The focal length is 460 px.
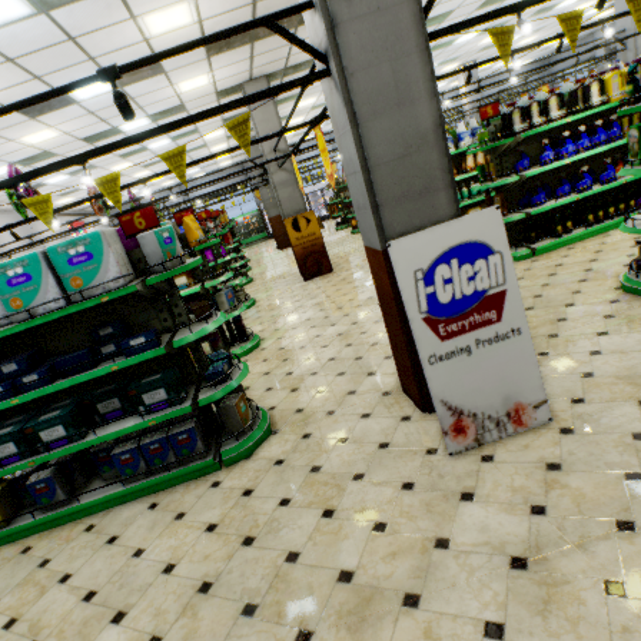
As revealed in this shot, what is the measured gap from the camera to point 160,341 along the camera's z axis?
414 cm

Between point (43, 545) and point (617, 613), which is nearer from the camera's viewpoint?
point (617, 613)

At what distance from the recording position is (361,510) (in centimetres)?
321

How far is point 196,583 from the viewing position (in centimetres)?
295

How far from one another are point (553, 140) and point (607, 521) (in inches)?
286

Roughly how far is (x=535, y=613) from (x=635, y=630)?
0.40 m

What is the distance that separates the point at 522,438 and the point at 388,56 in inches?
116

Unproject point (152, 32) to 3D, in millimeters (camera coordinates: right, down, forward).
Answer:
(-2553, -4283, 7288)

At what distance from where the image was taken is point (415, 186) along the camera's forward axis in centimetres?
373

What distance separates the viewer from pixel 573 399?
378 cm

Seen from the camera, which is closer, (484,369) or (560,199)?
(484,369)

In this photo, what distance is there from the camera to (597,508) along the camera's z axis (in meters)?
2.66

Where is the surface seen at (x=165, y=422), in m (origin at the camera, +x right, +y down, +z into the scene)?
(-1.60, 1.06, 4.53)

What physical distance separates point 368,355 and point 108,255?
3.44 meters

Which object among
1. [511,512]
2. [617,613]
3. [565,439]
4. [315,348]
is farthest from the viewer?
[315,348]

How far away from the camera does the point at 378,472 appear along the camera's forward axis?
3.57 metres

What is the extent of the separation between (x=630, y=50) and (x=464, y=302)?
14.2 metres

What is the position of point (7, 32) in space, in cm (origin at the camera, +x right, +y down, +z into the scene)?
(-382, -347, 580)

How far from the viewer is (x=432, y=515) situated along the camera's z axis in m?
2.96

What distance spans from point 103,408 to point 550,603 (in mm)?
3951

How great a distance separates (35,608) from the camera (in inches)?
124

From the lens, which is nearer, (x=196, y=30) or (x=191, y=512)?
(x=191, y=512)

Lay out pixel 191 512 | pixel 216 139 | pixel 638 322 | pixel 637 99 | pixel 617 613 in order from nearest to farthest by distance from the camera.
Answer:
pixel 617 613 → pixel 191 512 → pixel 638 322 → pixel 637 99 → pixel 216 139
